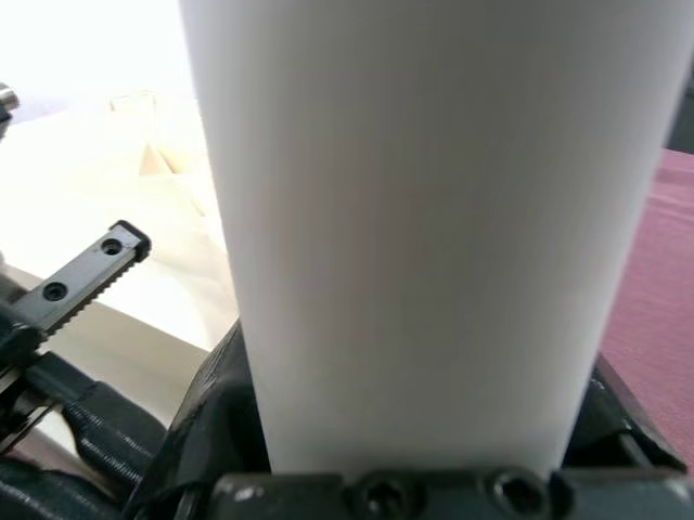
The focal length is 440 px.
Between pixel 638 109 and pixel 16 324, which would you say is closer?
pixel 638 109

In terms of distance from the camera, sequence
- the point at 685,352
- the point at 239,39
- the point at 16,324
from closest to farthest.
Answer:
the point at 239,39 < the point at 16,324 < the point at 685,352

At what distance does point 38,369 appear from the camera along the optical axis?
12.7cm

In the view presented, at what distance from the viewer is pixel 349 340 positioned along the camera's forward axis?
5.8 centimetres

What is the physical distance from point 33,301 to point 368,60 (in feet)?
0.436

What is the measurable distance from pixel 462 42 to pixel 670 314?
28.8cm

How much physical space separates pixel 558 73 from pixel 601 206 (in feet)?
0.055

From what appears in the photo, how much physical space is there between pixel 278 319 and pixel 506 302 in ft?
0.099

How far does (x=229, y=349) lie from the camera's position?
0.075 m

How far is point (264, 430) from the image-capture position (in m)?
0.067

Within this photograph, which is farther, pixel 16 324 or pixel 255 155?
pixel 16 324

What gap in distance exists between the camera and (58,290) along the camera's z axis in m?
0.135

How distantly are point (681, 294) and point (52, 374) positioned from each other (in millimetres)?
331

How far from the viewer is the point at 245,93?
47mm

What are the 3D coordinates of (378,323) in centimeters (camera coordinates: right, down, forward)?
(0.4, 0.9, 5.5)

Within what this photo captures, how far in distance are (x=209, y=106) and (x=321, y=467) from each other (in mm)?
55

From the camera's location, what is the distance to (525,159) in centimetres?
4.5

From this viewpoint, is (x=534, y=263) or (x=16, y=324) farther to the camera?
(x=16, y=324)

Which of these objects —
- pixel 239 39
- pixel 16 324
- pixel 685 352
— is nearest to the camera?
pixel 239 39

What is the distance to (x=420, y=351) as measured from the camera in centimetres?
5.7

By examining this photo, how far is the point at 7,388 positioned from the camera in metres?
0.123

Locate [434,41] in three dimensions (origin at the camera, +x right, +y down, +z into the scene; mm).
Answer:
(8, -20, 40)

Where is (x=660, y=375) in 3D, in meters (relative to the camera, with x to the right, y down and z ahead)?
(0.160, 0.061, 0.221)
